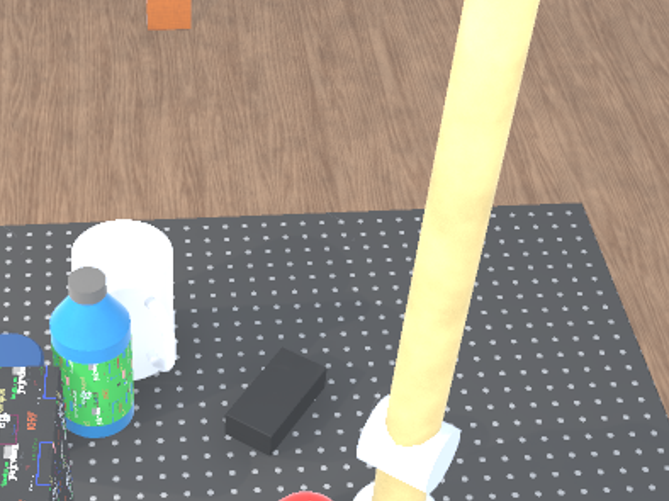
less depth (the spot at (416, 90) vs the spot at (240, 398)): spot at (240, 398)
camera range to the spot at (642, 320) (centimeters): 221.3
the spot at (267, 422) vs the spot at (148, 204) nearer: spot at (267, 422)
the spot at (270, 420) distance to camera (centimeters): 112.6
